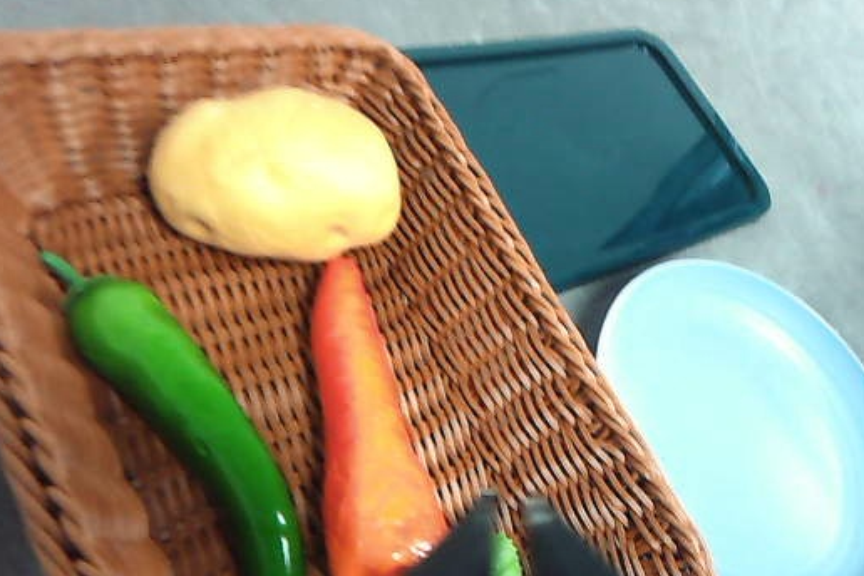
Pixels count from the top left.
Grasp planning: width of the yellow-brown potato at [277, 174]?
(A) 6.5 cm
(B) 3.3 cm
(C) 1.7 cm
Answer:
A
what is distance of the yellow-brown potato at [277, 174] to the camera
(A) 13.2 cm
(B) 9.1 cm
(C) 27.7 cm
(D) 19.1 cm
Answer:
C
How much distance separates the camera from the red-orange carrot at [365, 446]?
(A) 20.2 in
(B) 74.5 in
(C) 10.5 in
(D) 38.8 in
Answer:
C
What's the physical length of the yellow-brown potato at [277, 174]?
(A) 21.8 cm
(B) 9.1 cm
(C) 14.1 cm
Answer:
B
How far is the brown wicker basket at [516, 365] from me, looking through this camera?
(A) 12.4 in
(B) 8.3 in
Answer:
A
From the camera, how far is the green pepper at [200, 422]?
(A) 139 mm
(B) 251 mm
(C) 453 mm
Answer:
B
